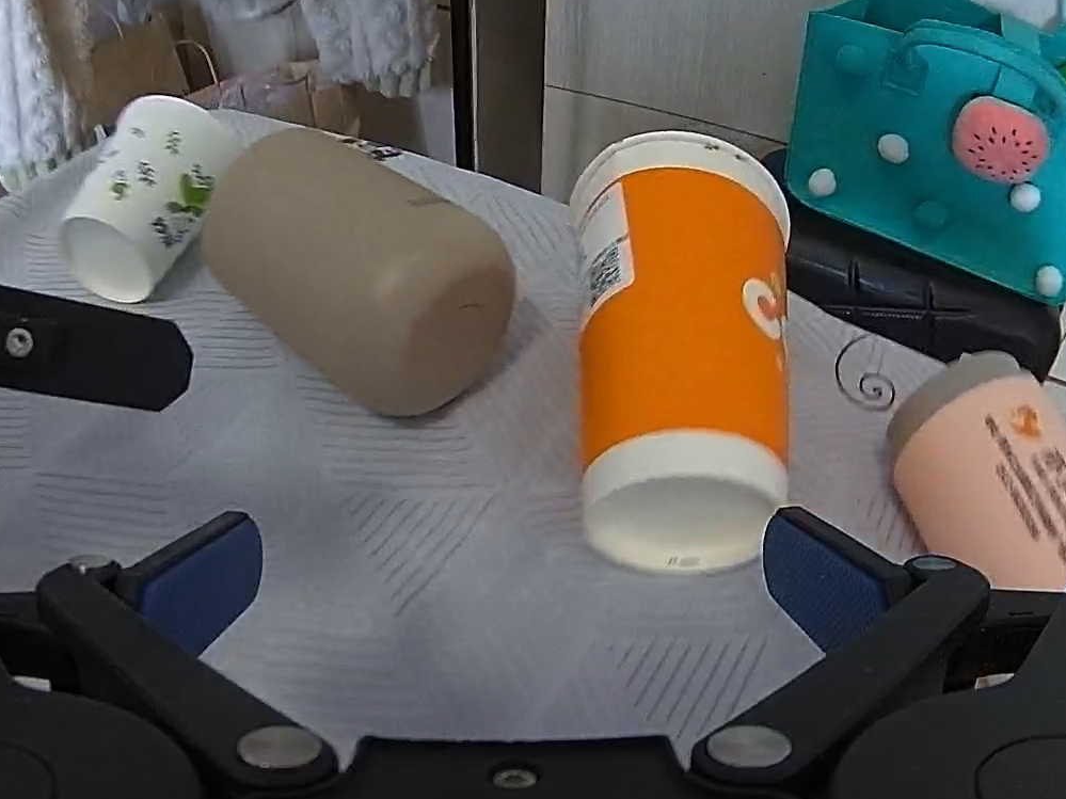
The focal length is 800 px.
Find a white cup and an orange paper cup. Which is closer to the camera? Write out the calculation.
White cup: pixel (142, 198), depth ≈ 30.6 cm
Orange paper cup: pixel (682, 223), depth ≈ 24.9 cm
Depths: 24.9 < 30.6
Answer: orange paper cup
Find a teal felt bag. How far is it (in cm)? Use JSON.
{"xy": [972, 136], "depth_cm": 50.8}
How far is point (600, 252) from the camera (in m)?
0.259
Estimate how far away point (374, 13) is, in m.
0.943
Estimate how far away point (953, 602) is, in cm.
7.6
